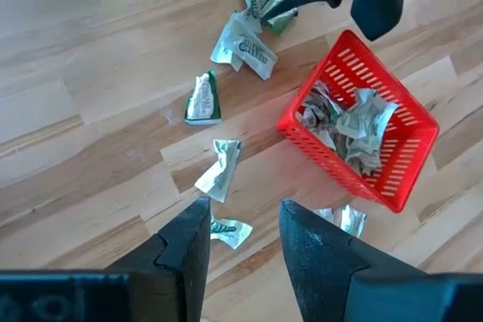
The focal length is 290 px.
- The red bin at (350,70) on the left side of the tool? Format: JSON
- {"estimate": false}
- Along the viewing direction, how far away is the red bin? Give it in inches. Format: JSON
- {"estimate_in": 11.6}
